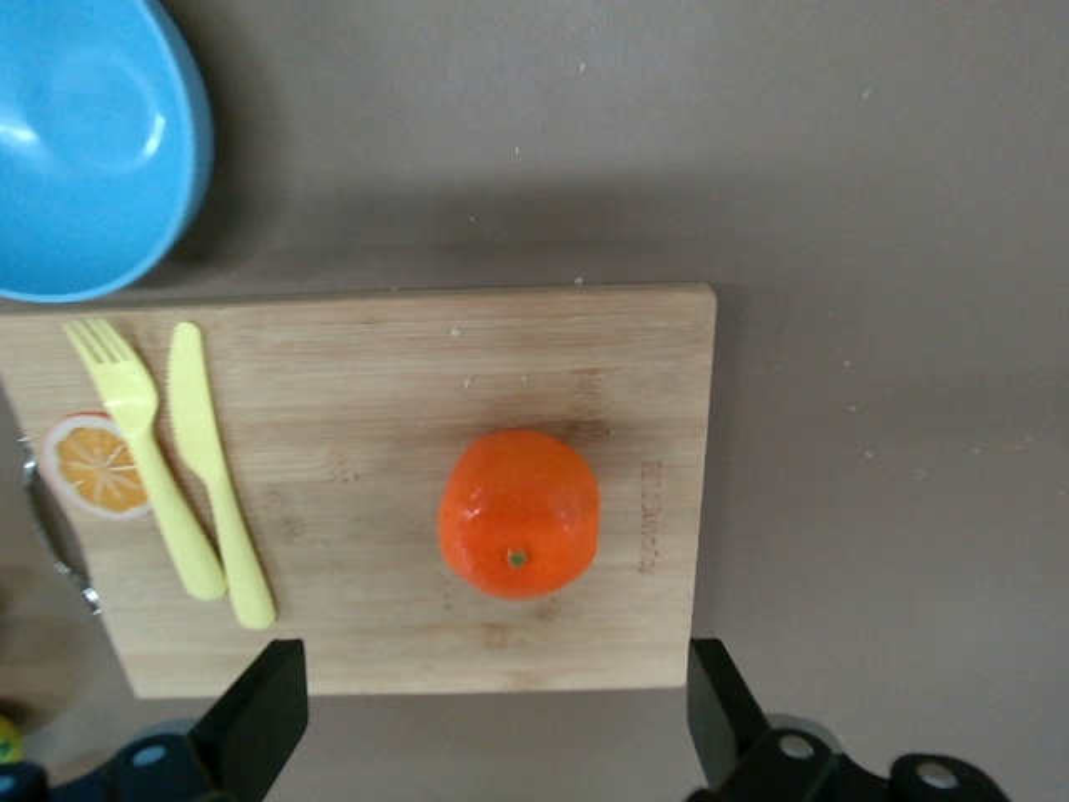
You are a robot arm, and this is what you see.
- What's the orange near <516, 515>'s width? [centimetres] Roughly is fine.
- 7cm
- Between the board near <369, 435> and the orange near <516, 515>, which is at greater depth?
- The board
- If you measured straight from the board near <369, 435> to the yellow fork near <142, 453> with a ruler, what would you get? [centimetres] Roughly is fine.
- 11cm
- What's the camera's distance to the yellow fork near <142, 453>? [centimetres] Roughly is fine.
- 31cm
